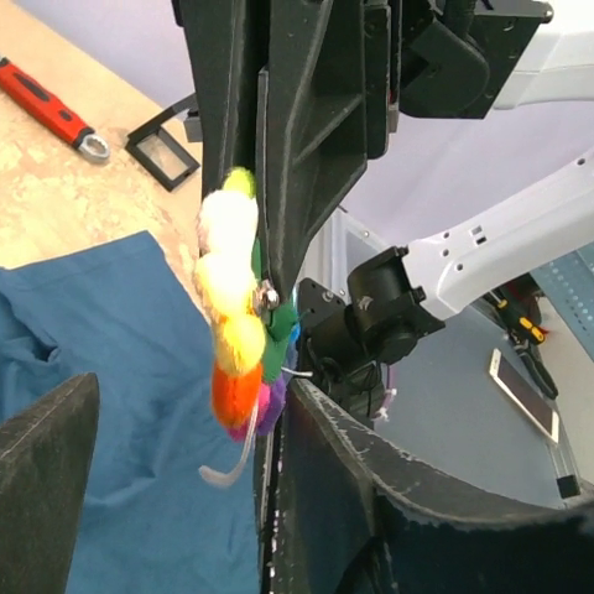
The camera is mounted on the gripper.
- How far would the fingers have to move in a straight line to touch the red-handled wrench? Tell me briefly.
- The Euclidean distance from the gripper fingertips to the red-handled wrench is 43.9 centimeters.
